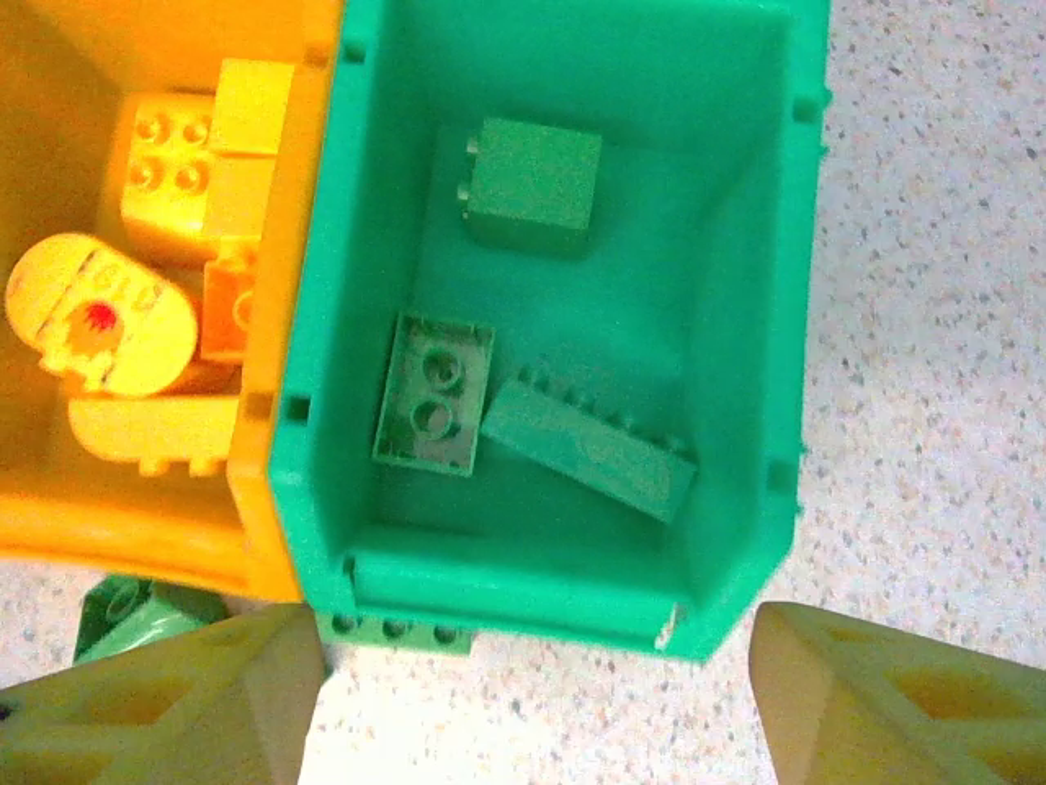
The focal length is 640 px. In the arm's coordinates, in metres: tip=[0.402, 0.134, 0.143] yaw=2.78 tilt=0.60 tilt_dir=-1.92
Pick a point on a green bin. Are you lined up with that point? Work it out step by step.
Green bin: at (785, 327)
Where the gripper would land if lowered straight down: (536, 567)
Error right in the picture ≈ 0.059 m
Error up in the picture ≈ 0.059 m
Picture right, in the arm's axes = (cos(yaw), sin(yaw)) = (cos(2.78), sin(2.78)) = (-0.935, 0.354)
Picture up, in the arm's axes = (-sin(yaw), cos(yaw)) = (-0.354, -0.935)
Move = error right × picture right + error up × picture up = 0.059 × (-0.935, 0.354) + 0.059 × (-0.354, -0.935) = (-0.076, -0.034) m
Goal = tip + move = (0.402, 0.134) + (-0.076, -0.034) = (0.326, 0.100) m
Distance to move = √((-0.076)² + (-0.034)²) = 0.083 m
Lined up (within 0.02 m)? 0.083 ≥ 0.02, so no
